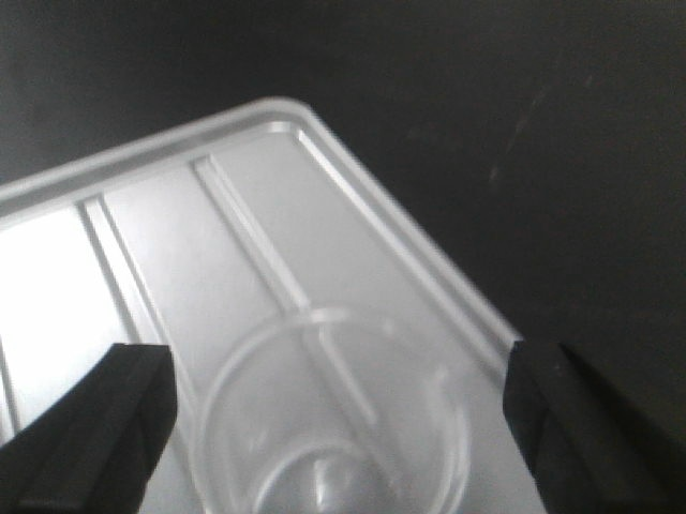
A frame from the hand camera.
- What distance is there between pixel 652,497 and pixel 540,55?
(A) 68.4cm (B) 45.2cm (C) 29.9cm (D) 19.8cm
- (C) 29.9cm
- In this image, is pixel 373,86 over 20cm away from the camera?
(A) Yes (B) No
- (A) Yes
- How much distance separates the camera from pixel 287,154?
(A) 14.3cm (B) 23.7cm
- (B) 23.7cm
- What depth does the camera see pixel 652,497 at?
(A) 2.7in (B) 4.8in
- (A) 2.7in
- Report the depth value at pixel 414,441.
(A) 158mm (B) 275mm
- (A) 158mm
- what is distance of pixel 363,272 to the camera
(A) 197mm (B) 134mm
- (A) 197mm
